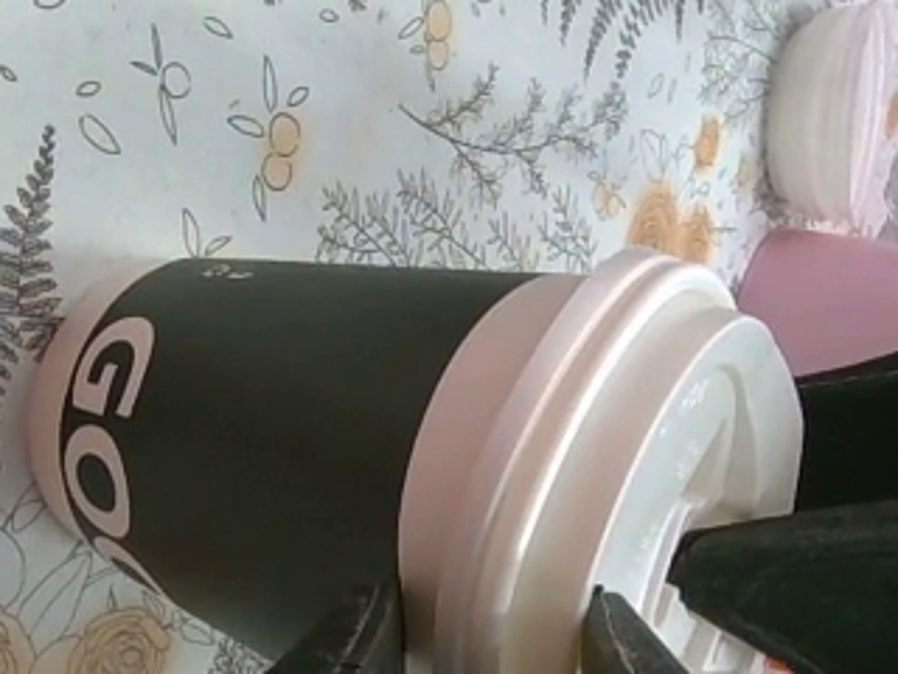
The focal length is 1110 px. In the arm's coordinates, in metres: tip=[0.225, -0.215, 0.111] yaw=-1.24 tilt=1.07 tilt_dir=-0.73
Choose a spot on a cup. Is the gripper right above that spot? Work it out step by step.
Cup: pixel (273, 436)
Where the gripper would land: (235, 532)
Offset right in the picture ≈ 0.001 m
Offset up in the picture ≈ 0.016 m
Picture right, in the arm's axes = (cos(yaw), sin(yaw)) = (cos(-1.24), sin(-1.24)) = (0.325, -0.946)
Picture up, in the arm's axes = (-sin(yaw), cos(yaw)) = (0.946, 0.325)
Move = offset right × picture right + offset up × picture up = 0.001 × (0.325, -0.946) + 0.016 × (0.946, 0.325) = (0.015, 0.004) m
Goal = tip + move = (0.225, -0.215) + (0.015, 0.004) = (0.240, -0.211) m
Length of the move = √(0.015² + 0.004²) = 0.016 m
Lined up (within 0.02 m)? 0.016 < 0.02, so yes
